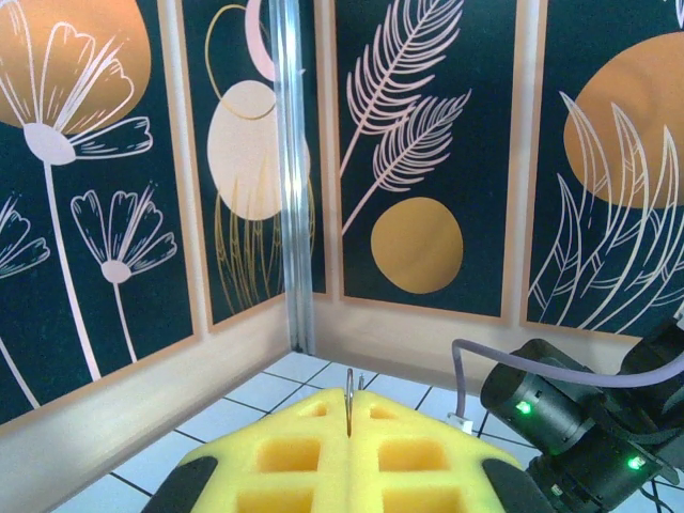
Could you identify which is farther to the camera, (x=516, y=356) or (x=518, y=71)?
(x=518, y=71)

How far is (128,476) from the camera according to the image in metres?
0.532

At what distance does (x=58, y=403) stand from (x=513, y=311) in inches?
26.66

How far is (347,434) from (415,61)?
2.437 ft

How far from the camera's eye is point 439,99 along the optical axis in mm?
704

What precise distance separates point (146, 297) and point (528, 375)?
0.510 metres

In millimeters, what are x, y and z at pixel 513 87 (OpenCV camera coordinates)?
(267, -264, 646)

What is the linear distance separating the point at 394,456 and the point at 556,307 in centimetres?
70.4

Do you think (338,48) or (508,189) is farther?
(338,48)

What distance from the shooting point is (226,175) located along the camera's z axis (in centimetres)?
72.1

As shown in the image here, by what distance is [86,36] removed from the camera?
19.61 inches

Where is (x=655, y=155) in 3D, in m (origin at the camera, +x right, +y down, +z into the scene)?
(0.439, -0.144, 0.581)

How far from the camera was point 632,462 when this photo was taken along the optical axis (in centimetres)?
29.2

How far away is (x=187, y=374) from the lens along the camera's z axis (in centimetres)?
68.1

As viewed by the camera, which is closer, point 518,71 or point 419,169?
point 518,71

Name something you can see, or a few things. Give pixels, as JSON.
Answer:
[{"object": "keyring", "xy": [350, 397]}]

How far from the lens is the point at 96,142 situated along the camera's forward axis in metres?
0.522

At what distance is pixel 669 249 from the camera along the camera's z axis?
0.597 metres
